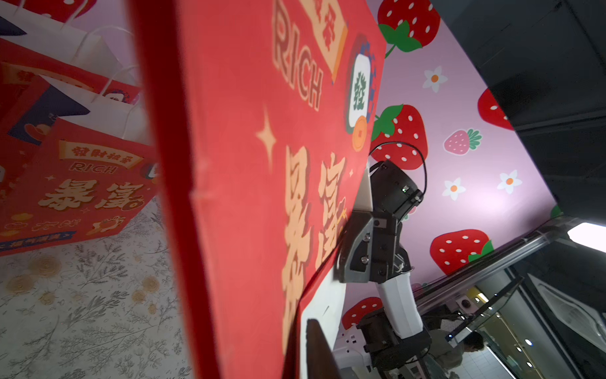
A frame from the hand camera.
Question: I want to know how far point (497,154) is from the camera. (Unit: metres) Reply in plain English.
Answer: Point (497,154) appears at a camera distance of 0.621 metres.

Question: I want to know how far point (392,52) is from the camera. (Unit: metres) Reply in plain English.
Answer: Point (392,52) appears at a camera distance of 0.638 metres.

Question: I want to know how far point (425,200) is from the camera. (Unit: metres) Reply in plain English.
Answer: Point (425,200) appears at a camera distance of 0.667 metres.

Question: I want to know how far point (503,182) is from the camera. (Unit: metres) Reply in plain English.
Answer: Point (503,182) appears at a camera distance of 0.629 metres.

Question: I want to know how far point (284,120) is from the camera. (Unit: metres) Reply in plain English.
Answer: Point (284,120) appears at a camera distance of 0.062 metres.

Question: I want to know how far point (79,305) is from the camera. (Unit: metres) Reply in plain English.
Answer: Point (79,305) appears at a camera distance of 0.366 metres.

